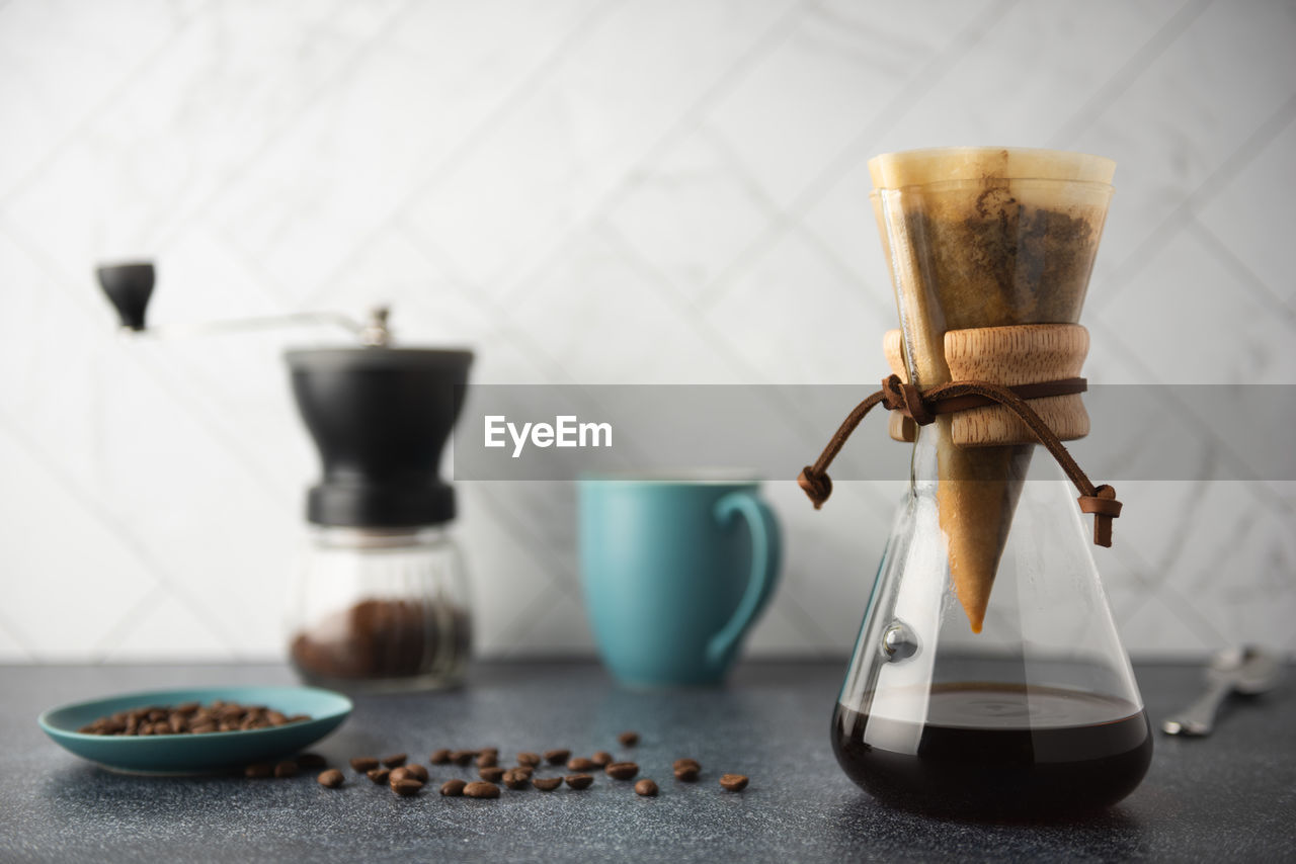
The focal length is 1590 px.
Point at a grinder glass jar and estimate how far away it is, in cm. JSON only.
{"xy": [381, 609], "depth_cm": 76.9}
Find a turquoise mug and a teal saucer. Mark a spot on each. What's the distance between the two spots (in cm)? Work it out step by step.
Turquoise mug: pixel (675, 573), depth ~ 76.6 cm
Teal saucer: pixel (197, 744), depth ~ 58.6 cm
Gap across the image ~ 18.6 cm
Depth gap = 76.6 - 58.6 = 18.0 cm
Total distance = sqrt(gap across the image**2 + depth gap**2) = sqrt(18.6**2 + 18.0**2) = 25.9 cm
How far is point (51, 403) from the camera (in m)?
0.870
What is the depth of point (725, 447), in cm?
86.0
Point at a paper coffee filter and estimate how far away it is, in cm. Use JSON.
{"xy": [985, 280], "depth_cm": 52.6}
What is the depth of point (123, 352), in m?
0.868
